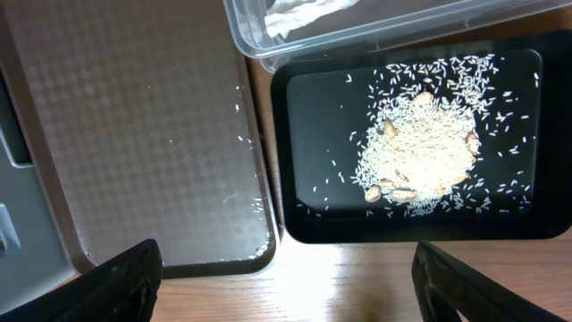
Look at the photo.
Q1. The black tray seen at (539,222), relative to the gripper: left side or right side? Tell me briefly.
A1. Right!

Q2. Please find the distance between the dark brown serving tray seen at (123,70) and the gripper's fingertips. Tell me briefly.
A2. roughly 0.338 meters

Q3. how far is the black tray seen at (539,222) in front of gripper along the direction its pointing
Tell me briefly.
A3. 0.171 meters.

